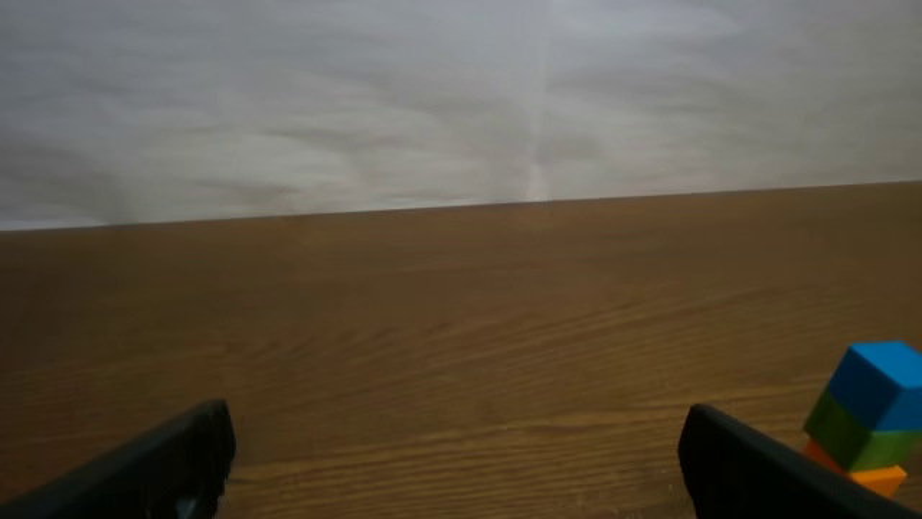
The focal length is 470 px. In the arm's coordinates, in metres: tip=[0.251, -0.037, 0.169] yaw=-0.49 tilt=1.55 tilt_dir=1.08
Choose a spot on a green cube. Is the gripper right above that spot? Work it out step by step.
Green cube: pixel (849, 427)
Going straight down, the gripper lands: below the picture
Gap right in the picture ≈ 0.186 m
Gap up in the picture ≈ 0.098 m
Picture right, in the arm's axes = (cos(yaw), sin(yaw)) = (cos(-0.49), sin(-0.49)) = (0.882, -0.471)
Picture up, in the arm's axes = (-sin(yaw), cos(yaw)) = (0.471, 0.882)
Move = gap right × picture right + gap up × picture up = 0.186 × (0.882, -0.471) + 0.098 × (0.471, 0.882) = (0.210, -0.001) m
Target = tip + move = (0.251, -0.037) + (0.210, -0.001) = (0.461, -0.038) m
Distance to move = √(0.210² + (-0.001)²) = 0.210 m
Lined up (within 0.02 m)? 0.210 ≥ 0.02, so no
